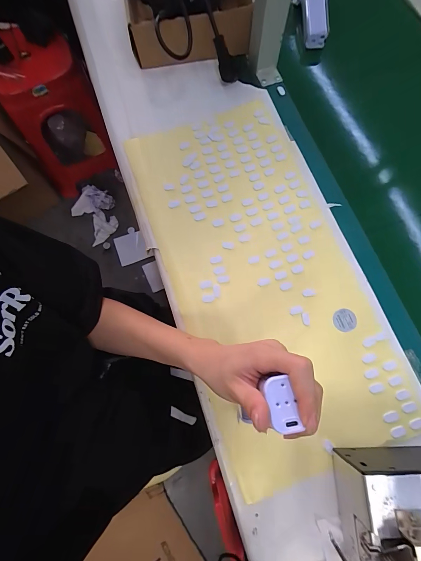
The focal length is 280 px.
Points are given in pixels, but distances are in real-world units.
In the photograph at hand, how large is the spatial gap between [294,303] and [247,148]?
0.253 meters

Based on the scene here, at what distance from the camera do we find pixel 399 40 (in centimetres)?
56.8

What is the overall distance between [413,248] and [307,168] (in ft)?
0.633

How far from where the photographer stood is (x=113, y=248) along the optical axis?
122.4 cm

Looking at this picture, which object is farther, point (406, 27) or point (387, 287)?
point (406, 27)

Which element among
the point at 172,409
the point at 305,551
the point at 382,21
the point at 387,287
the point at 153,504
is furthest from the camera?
the point at 153,504

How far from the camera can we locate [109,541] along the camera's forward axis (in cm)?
95.3

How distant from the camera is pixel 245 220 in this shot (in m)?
0.412

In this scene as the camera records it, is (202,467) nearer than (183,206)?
No

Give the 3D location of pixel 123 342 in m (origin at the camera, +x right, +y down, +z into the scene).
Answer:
(-0.118, 0.084, 0.383)

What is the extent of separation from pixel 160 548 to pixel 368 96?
58.15 inches

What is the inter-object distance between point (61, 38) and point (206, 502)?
5.112ft

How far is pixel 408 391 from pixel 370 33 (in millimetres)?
639

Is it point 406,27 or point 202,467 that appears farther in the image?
point 202,467

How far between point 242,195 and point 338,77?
43.1 centimetres

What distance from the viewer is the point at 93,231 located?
4.061ft

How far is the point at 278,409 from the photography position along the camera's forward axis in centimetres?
20.6

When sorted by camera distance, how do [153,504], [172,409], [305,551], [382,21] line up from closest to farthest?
1. [305,551]
2. [172,409]
3. [382,21]
4. [153,504]

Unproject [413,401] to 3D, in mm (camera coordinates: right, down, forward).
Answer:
(246, 147, 342)

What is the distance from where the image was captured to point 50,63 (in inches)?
35.63

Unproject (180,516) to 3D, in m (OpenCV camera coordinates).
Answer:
(-0.102, 0.808, 0.964)

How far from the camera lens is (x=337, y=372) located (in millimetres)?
357

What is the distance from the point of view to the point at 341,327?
367mm
